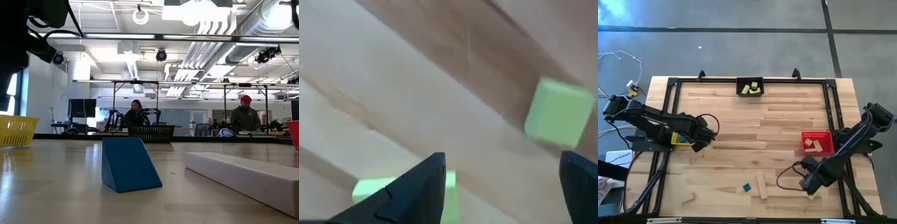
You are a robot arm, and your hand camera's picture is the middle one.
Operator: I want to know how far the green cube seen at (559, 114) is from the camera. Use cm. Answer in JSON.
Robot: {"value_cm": 15.9}
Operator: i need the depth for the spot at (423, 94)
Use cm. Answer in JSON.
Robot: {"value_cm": 15.9}
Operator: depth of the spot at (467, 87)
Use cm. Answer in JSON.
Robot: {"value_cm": 15.7}
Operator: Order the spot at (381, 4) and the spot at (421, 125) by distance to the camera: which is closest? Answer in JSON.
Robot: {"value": "spot at (381, 4)"}
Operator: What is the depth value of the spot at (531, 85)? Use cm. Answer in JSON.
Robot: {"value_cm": 15.5}
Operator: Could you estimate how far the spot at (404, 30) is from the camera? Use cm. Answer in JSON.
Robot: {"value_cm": 14.7}
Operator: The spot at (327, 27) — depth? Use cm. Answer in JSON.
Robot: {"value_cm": 14.8}
